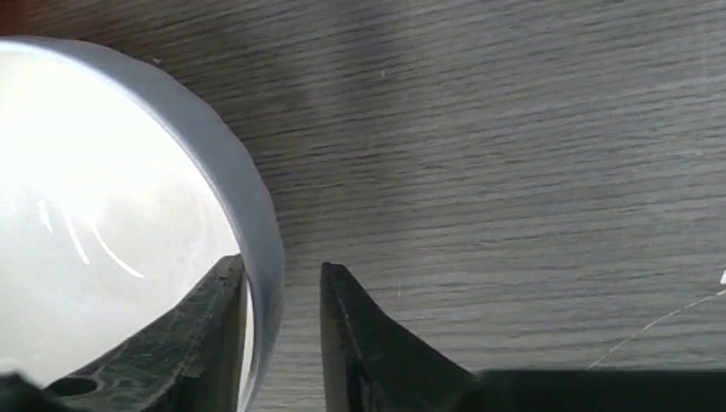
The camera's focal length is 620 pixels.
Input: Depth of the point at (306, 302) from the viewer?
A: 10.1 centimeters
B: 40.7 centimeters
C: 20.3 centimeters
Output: C: 20.3 centimeters
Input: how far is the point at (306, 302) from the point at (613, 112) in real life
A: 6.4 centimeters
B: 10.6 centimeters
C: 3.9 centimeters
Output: B: 10.6 centimeters
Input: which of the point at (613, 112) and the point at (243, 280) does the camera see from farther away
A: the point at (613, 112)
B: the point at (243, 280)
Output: A: the point at (613, 112)
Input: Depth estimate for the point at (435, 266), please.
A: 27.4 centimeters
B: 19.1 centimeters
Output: B: 19.1 centimeters
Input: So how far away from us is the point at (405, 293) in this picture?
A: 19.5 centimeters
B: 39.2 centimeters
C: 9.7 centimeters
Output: A: 19.5 centimeters
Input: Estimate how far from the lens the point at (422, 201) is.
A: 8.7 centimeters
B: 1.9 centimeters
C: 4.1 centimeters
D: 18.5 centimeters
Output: D: 18.5 centimeters
